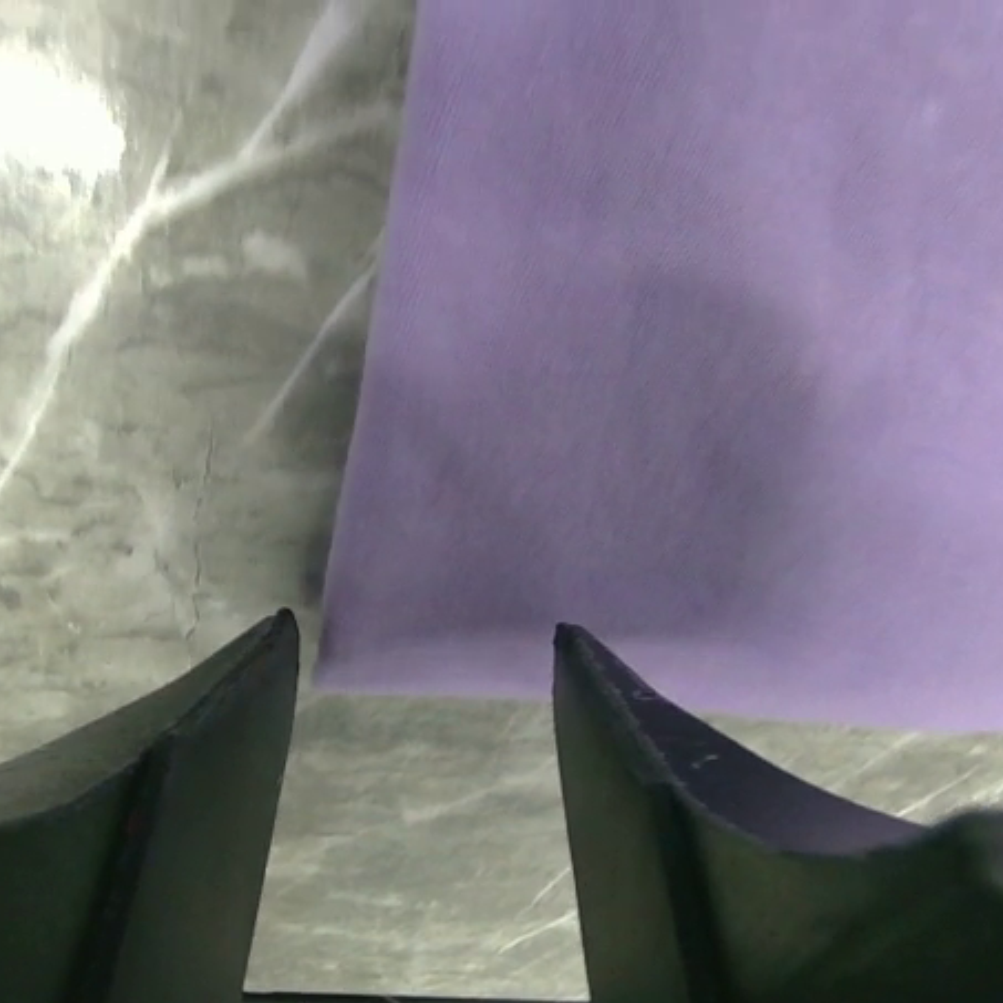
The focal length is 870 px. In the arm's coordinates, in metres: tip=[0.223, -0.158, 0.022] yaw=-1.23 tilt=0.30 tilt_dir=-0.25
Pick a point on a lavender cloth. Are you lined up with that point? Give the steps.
Lavender cloth: at (767, 377)
Where the gripper would land: (414, 593)
Offset right in the image: about 0.055 m
Offset up in the image: about 0.044 m
Image right, in the arm's axes = (cos(yaw), sin(yaw)) = (cos(-1.23), sin(-1.23)) = (0.334, -0.942)
Image up, in the arm's axes = (-sin(yaw), cos(yaw)) = (0.942, 0.334)
Move = offset right * image right + offset up * image up = 0.055 * (0.334, -0.942) + 0.044 * (0.942, 0.334) = (0.060, -0.037) m
Goal = tip + move = (0.223, -0.158) + (0.060, -0.037) = (0.283, -0.195) m
Distance to move = sqrt(0.060^2 + (-0.037)^2) = 0.070 m
Lined up (within 0.02 m)? 0.070 >= 0.02, so no
